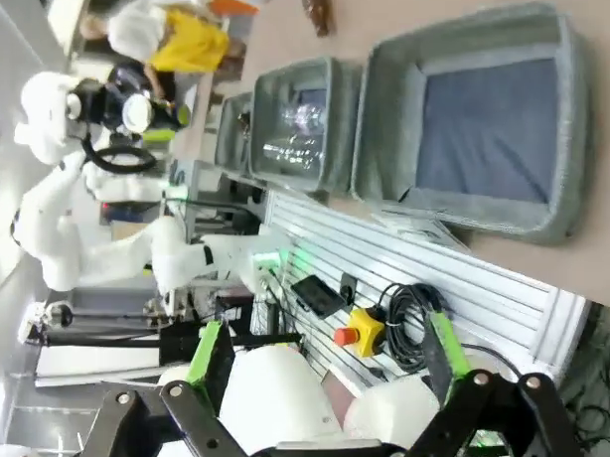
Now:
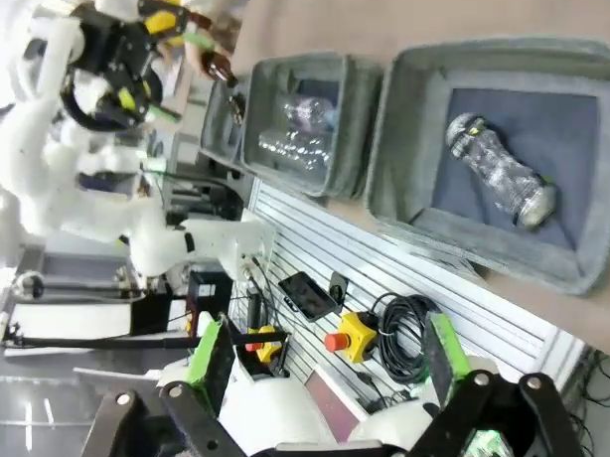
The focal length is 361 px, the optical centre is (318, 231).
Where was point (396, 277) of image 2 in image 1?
[400, 270]
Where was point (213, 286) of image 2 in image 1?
[238, 310]
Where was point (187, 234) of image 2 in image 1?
[205, 248]
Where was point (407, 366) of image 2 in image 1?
[414, 353]
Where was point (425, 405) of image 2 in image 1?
[424, 378]
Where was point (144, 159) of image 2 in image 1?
[166, 188]
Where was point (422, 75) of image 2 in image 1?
[399, 68]
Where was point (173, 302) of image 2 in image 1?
[200, 327]
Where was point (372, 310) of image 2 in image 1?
[378, 304]
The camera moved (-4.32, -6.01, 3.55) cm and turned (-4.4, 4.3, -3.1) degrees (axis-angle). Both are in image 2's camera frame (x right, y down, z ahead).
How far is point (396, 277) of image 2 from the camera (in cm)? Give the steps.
Same point in image 1: (400, 270)
Lens distortion: small
With the camera's turn undone = (400, 270) rotated by (4.4, -4.3, 3.1) degrees = (370, 245)
Parallax in y = 245 - 277 = -32 px
Pixels from centre = 245 - 231 = 14 px
Depth = (focal length * move down - pixels from centre * move ahead) / parallax = (361 * (-6.01) - 14 * 3.55) / (-32) = (-2169.61 - 49.7) / (-32) = -2219.31 / (-32) = 69.4 cm
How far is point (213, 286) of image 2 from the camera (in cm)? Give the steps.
Same point in image 1: (238, 310)
Lens distortion: small
With the camera's turn undone = (238, 310) rotated by (4.4, -4.3, 3.1) degrees = (207, 277)
Parallax in y = 277 - 286 = -9 px, too small to triangulate
Estimated depth: about 230.7 cm
